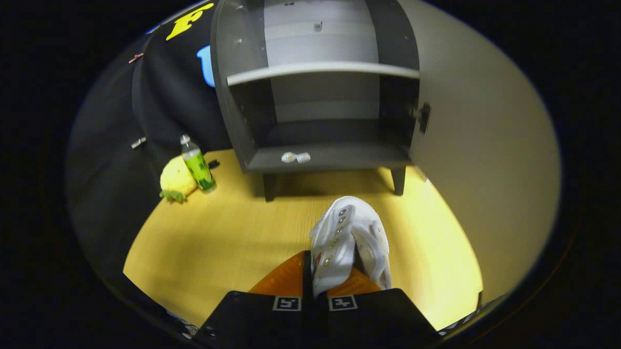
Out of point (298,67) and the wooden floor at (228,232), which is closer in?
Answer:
Point (298,67).
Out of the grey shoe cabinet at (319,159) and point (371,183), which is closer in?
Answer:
The grey shoe cabinet at (319,159).
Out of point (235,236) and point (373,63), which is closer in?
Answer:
Point (235,236).
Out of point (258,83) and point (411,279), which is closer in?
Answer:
Point (411,279).
